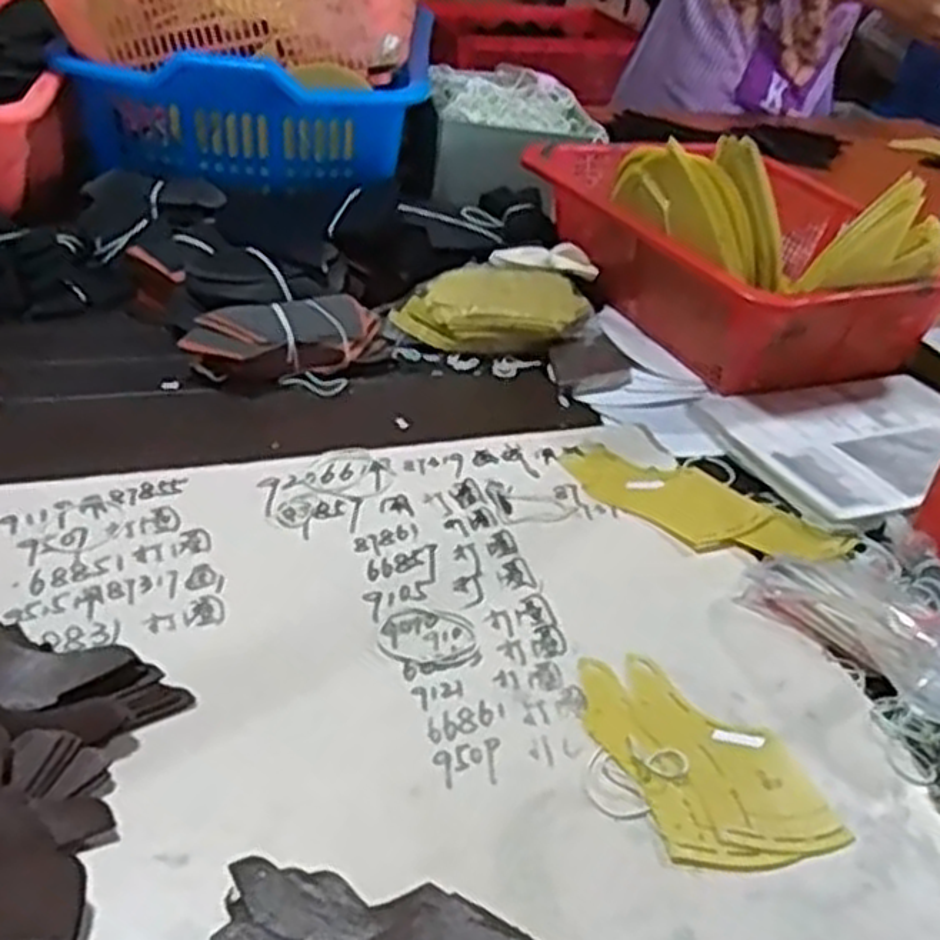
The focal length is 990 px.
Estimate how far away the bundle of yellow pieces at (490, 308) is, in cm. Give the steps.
Opposite edges: (390, 312), (593, 311)
Physical size ≈ 19.3 cm
Apparent size = √((593 - 390)² + (312 - 311)²) = 203 px
Distance = focal length × physical size / apparent size = 990 × 19.3 / 203 = 94.1 cm
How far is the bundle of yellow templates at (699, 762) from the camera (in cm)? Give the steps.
Opposite edges: (592, 659), (757, 871)
Physical size ≈ 15.1 cm
Apparent size = √((757 - 592)² + (871 - 659)²) = 269 px
Distance = focal length × physical size / apparent size = 990 × 15.1 / 269 = 55.6 cm
